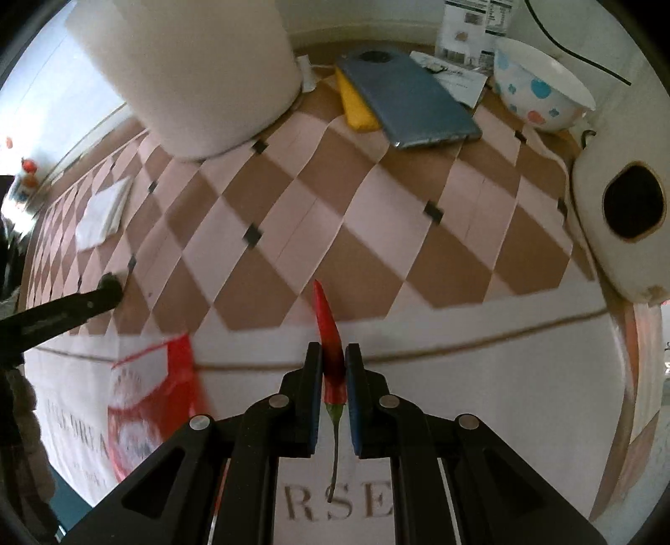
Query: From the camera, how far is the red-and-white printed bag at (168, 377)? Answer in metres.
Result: 0.141 metres.
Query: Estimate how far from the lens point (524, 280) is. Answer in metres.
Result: 0.128 metres.
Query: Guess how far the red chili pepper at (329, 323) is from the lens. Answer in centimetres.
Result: 12.5 centimetres.
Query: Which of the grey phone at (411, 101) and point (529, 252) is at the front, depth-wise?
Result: Point (529, 252).
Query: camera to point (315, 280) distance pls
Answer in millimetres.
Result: 143 millimetres.
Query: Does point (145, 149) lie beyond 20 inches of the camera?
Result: No.
